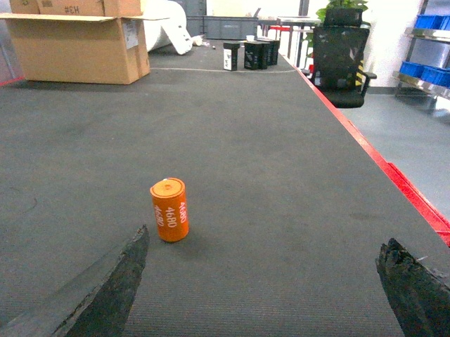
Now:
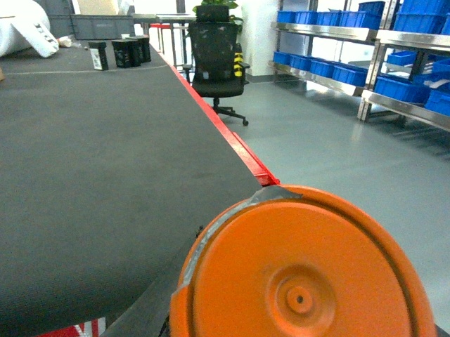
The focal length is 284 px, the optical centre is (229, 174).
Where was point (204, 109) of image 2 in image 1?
[346, 127]
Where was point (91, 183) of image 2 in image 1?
[236, 200]
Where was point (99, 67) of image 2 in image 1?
[228, 67]
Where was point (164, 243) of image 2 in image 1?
[331, 305]
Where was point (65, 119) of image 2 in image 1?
[202, 119]
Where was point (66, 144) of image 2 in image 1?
[206, 147]
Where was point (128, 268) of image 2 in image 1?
[288, 328]
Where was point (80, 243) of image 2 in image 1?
[233, 277]
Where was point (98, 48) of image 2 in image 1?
[232, 49]
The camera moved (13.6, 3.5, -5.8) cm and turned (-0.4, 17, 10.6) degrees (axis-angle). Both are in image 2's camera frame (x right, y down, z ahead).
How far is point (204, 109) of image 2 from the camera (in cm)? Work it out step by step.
Match in image 1: (346, 127)
Lens distortion: small
Corrected for the turn = (346, 127) rotated by (0.4, -17, -10.6) degrees = (246, 116)
Parallax in x = 246 - 204 = 42 px
Pixels from centre = 246 - 229 = 17 px
Depth = (focal length · move right - pixels from centre · move ahead) / parallax = (284 · 13.6 - 17 · (-5.8)) / 42 = (3862.4 - (-98.6)) / 42 = 3961 / 42 = 94.3 cm
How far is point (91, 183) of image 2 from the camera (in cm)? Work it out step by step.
Match in image 1: (236, 200)
Lens distortion: small
Corrected for the turn = (236, 200) rotated by (0.4, -17, -10.6) degrees = (155, 205)
Parallax in x = 155 - 91 = 64 px
Pixels from centre = 155 - 229 = -74 px
Depth = (focal length · move right - pixels from centre · move ahead) / parallax = (284 · 13.6 - (-74) · (-5.8)) / 64 = (3862.4 - 429.2) / 64 = 3433.2 / 64 = 53.6 cm
